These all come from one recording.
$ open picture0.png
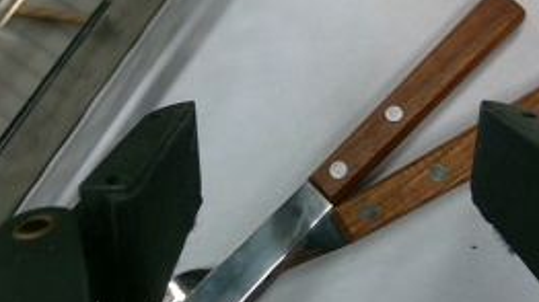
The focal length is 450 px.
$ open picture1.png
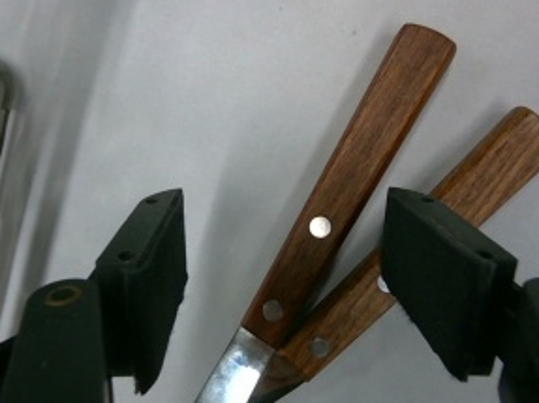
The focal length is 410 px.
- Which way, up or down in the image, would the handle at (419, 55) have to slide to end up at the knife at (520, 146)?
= down
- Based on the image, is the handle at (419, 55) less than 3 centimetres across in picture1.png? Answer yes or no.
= Yes
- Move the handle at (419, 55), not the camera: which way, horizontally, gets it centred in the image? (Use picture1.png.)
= left
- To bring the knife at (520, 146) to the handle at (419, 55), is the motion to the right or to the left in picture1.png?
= left
